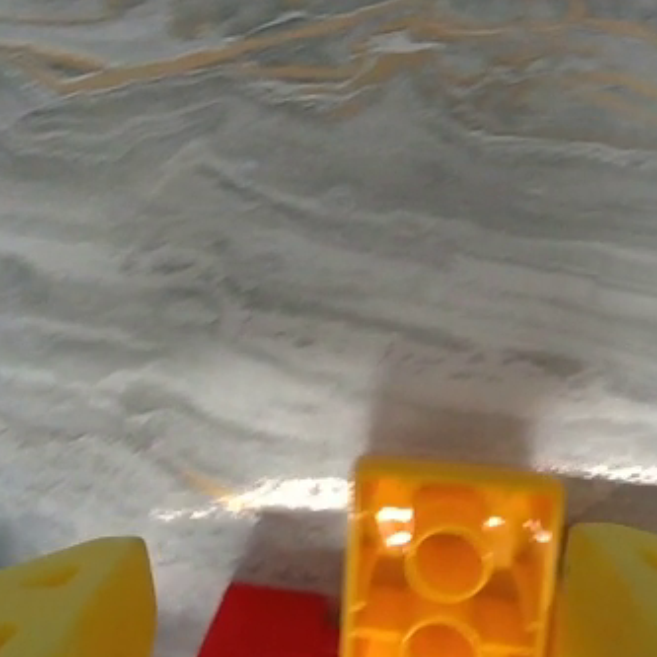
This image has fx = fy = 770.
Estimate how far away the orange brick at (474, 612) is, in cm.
11.9
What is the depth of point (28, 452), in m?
0.15
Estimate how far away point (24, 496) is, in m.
0.15
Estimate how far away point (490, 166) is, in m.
0.13
